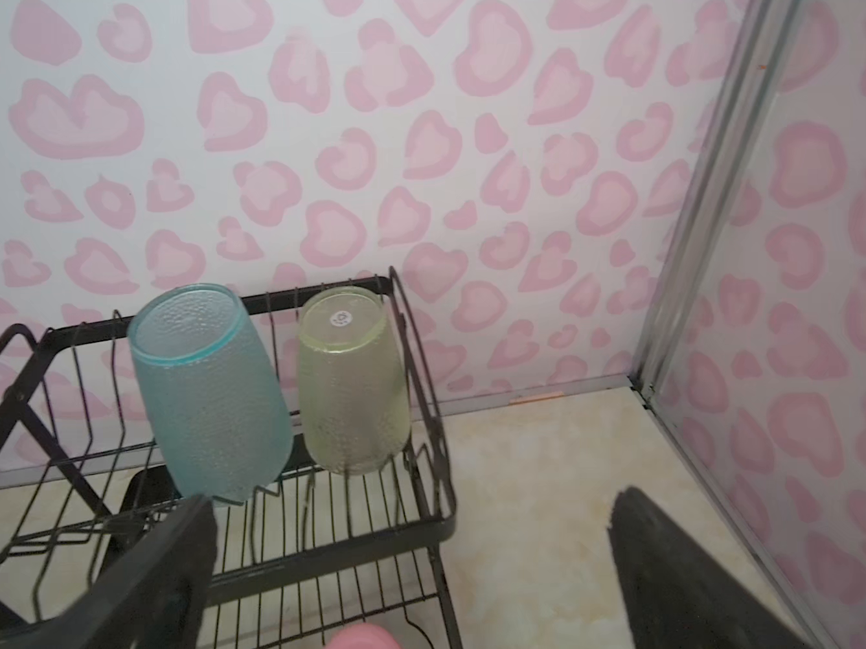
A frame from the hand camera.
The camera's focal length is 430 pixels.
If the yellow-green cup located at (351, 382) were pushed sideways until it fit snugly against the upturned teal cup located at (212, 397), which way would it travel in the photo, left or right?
Left
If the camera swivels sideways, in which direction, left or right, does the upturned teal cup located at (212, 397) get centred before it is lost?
Left
